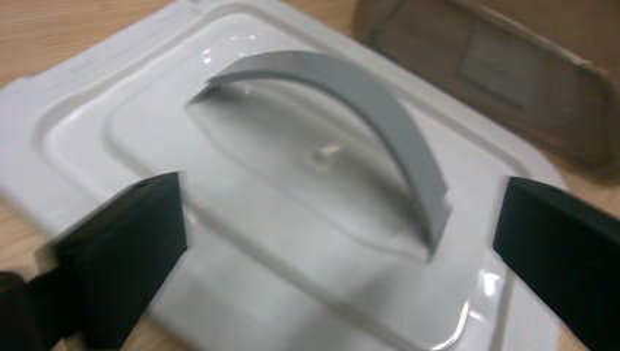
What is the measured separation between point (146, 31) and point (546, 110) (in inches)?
9.95

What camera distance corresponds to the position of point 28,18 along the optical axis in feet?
0.53

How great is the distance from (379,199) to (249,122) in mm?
74

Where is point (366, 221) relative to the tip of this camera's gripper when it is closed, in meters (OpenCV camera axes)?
(0.016, 0.015, 0.032)

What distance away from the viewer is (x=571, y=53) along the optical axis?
0.813 ft

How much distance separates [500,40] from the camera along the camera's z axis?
243 millimetres

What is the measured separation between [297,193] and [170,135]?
6.5cm

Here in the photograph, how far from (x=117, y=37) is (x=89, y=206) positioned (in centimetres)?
9.9

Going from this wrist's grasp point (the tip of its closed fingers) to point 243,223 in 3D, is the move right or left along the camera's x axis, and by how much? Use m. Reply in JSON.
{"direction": "left", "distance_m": 0.038}

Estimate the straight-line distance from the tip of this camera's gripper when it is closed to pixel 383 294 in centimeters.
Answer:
5.0

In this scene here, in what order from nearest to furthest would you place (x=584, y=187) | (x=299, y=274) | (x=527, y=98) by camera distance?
(x=299, y=274) → (x=584, y=187) → (x=527, y=98)

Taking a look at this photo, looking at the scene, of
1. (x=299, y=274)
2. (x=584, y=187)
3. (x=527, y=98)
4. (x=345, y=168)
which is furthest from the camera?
(x=527, y=98)

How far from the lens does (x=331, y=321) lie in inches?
4.78

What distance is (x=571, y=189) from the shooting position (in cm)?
18.0

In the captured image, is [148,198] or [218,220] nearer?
[148,198]

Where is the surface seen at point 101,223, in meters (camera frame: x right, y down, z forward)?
(-0.040, 0.009, 0.061)

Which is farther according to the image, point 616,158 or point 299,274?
point 616,158

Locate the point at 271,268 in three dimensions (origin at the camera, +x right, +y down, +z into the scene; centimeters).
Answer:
(-1.5, 3.8, 12.7)

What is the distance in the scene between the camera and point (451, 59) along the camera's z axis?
21.7 centimetres

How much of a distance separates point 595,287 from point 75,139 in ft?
0.58

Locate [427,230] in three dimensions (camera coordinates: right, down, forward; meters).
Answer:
(0.055, 0.025, 0.145)

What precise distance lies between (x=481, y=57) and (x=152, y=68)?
21.6cm

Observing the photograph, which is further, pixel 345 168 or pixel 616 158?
pixel 616 158

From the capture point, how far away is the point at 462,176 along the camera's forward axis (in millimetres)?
169

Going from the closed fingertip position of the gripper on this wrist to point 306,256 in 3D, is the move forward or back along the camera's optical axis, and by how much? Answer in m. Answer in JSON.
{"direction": "forward", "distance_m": 0.019}

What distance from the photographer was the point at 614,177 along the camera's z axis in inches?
7.31

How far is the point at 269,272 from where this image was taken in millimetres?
127
